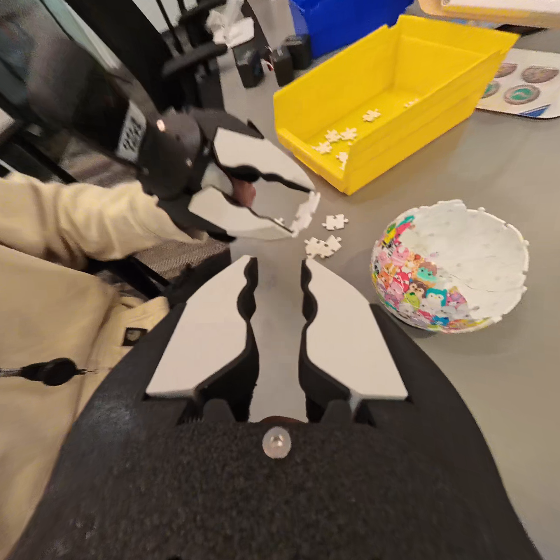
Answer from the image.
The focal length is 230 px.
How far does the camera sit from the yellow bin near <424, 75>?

It's roughly 44.0 cm from the lens.

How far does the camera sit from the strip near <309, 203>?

It's roughly 19.0 cm from the lens.

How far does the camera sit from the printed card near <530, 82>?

It's roughly 39.3 cm from the lens.

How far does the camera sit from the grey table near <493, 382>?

It's roughly 23.9 cm from the lens.

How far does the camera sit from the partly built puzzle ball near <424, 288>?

It's roughly 19.4 cm from the lens.

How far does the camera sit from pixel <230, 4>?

It's roughly 88.0 cm from the lens.

